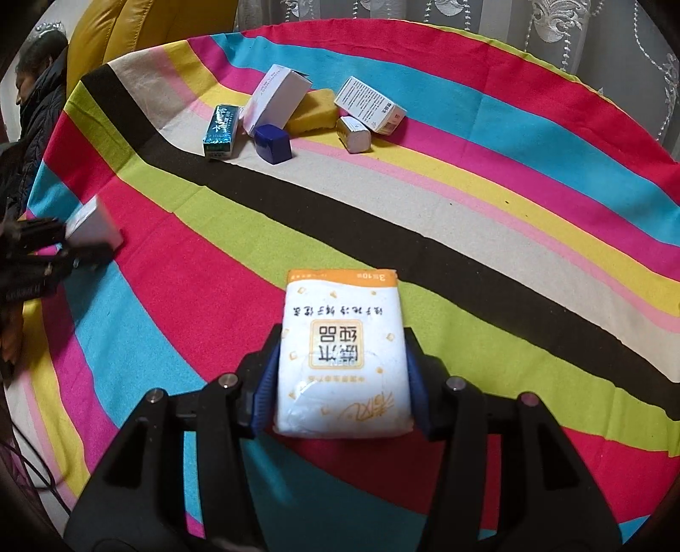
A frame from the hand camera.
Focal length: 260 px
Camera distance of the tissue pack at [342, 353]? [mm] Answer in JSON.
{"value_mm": 91}
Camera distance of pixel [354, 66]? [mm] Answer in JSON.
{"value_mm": 256}
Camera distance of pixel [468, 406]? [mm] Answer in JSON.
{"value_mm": 61}
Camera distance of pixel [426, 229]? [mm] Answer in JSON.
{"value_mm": 190}
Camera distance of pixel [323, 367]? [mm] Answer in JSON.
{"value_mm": 88}
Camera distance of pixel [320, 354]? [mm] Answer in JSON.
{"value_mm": 91}
